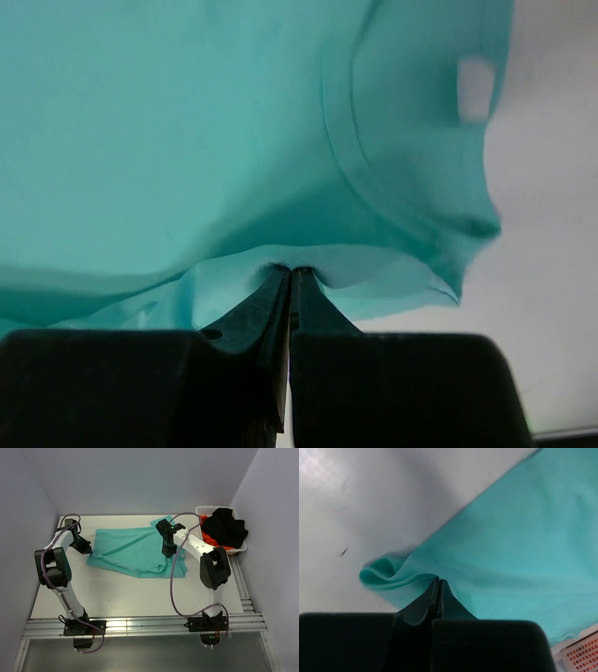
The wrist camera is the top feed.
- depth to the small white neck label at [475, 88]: 185 mm
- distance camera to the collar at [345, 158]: 202 mm
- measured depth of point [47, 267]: 233 mm
